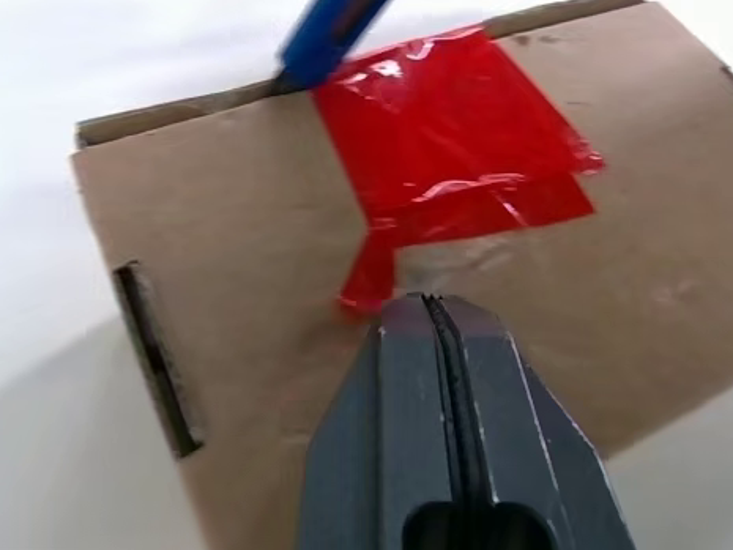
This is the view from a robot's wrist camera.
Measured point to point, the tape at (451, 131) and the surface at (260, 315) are 2.3 inches apart.
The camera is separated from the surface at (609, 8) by 6.5 inches.
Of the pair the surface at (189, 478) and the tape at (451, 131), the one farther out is the tape at (451, 131).
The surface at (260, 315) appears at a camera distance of 4.1 inches.
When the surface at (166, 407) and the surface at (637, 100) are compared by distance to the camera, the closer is the surface at (166, 407).
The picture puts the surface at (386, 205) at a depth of 4.7 inches.
